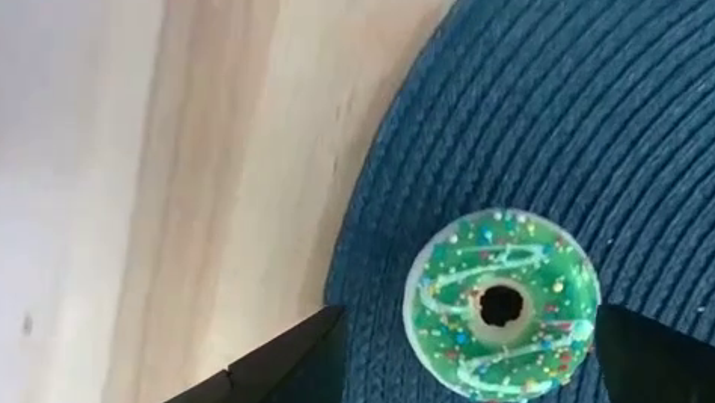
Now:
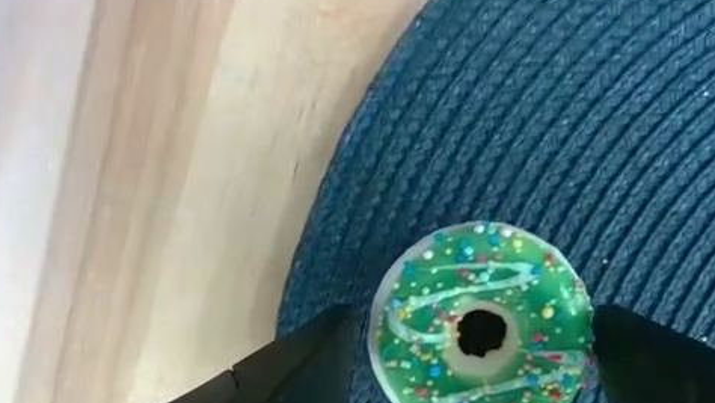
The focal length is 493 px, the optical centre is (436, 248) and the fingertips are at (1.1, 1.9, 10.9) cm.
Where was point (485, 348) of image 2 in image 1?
[504, 319]
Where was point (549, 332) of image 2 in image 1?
[560, 304]
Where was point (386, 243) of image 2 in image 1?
[416, 229]
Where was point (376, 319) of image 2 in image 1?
[410, 294]
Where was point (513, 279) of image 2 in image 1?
[527, 259]
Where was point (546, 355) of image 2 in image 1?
[557, 324]
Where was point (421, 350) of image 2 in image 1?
[449, 321]
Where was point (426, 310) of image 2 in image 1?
[452, 286]
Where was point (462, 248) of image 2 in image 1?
[482, 232]
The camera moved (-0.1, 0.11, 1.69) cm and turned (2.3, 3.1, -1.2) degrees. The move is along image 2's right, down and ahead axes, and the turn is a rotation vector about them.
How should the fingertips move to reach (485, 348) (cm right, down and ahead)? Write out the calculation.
Same point in image 1: (504, 319)
Lens distortion: small
Without the rotation = (504, 319) rotated by (-2.3, -3.1, 1.2) degrees = (476, 340)
Parallax in x = 476 − 485 = -9 px, too small to triangulate
Estimated depth ≈ 10.7 cm
Right of the camera = (x − centre x) × depth / focal length = (485 − 436) × 10.7 / 493 = 1.1 cm
Down from the camera = (y − centre y) × depth / focal length = (348 − 248) × 10.7 / 493 = 2.2 cm
From the fingertips = (right, down, depth) − fingertips = (1.1, 2.2, 10.7) − (1.1, 1.9, 10.9) = (0.0, 0.3, -0.2) cm
Between the fingers? yes
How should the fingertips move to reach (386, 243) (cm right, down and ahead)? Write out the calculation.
Same point in image 1: (416, 229)
Lens distortion: small
Without the rotation = (416, 229) rotated by (-2.3, -3.1, 1.2) degrees = (389, 248)
Parallax in y = 248 − 243 = 5 px, too small to triangulate
Estimated depth ≈ 11.8 cm
Right of the camera = (x − centre x) × depth / focal length = (386 − 436) × 11.8 / 493 = -1.2 cm
Down from the camera = (y − centre y) × depth / focal length = (243 − 248) × 11.8 / 493 = -0.1 cm
From the fingertips = (right, down, depth) − fingertips = (-1.2, -0.1, 11.8) − (1.1, 1.9, 10.9) = (-2.3, -2.0, 0.9) cm
Between the fingers? no
